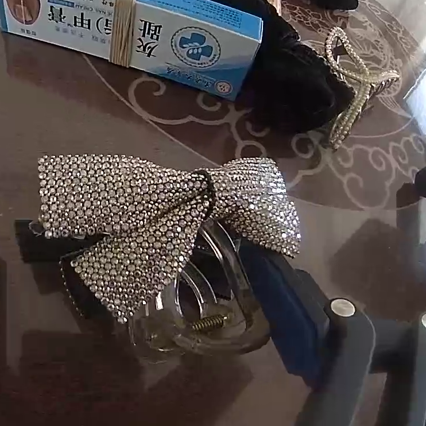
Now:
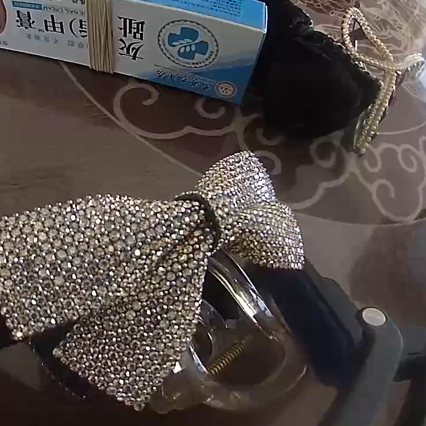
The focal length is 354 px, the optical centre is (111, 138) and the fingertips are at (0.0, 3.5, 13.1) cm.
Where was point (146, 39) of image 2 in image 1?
[161, 40]
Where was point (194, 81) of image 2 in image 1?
[197, 78]
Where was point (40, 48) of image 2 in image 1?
[66, 40]
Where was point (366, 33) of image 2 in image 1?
[347, 49]
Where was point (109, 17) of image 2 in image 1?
[132, 19]
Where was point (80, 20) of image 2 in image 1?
[106, 20]
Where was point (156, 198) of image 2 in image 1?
[170, 167]
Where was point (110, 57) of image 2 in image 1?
[128, 53]
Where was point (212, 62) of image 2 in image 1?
[214, 63]
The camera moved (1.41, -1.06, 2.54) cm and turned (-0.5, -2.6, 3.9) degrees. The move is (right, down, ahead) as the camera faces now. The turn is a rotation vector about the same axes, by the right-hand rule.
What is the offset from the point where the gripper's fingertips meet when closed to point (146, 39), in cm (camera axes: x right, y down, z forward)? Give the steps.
Same point in image 1: (161, 40)
Lens distortion: small
Corrected for the turn = (161, 40) rotated by (0.5, 2.6, -3.9) degrees = (171, 32)
Parallax in x = 171 − 146 = 25 px
Pixels from centre = 171 − 111 = 60 px
Depth = (focal length × move right − pixels from centre × move ahead) / parallax = (354 × 1.41 − 60 × 2.54) / 25 = (499.14 − 152.4) / 25 = 346.74 / 25 = 13.9 cm
Right of the camera = (x − centre x) × depth / focal length = (146 − 111) × 13.9 / 354 = 1.4 cm
Down from the camera = (y − centre y) × depth / focal length = (39 − 138) × 13.9 / 354 = -3.9 cm
From the fingertips = (right, down, depth) − fingertips = (1.4, -3.9, 13.9) − (0.0, 3.5, 13.1) = (1.4, -7.4, 0.8) cm
Between the fingers? no
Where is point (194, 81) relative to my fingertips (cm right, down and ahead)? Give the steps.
Same point in image 1: (197, 78)
Lens distortion: small
Corrected for the turn = (197, 78) rotated by (0.5, 2.6, -3.9) degrees = (210, 68)
Parallax in x = 210 − 194 = 16 px
Pixels from centre = 210 − 111 = 99 px
Depth = (focal length × move right − pixels from centre × move ahead) / parallax = (354 × 1.41 − 99 × 2.54) / 16 = (499.14 − 251.46) / 16 = 247.68 / 16 = 15.5 cm
Right of the camera = (x − centre x) × depth / focal length = (194 − 111) × 15.5 / 354 = 3.6 cm
Down from the camera = (y − centre y) × depth / focal length = (81 − 138) × 15.5 / 354 = -2.5 cm
From the fingertips = (right, down, depth) − fingertips = (3.6, -2.5, 15.5) − (0.0, 3.5, 13.1) = (3.6, -6.0, 2.4) cm
Between the fingers? no
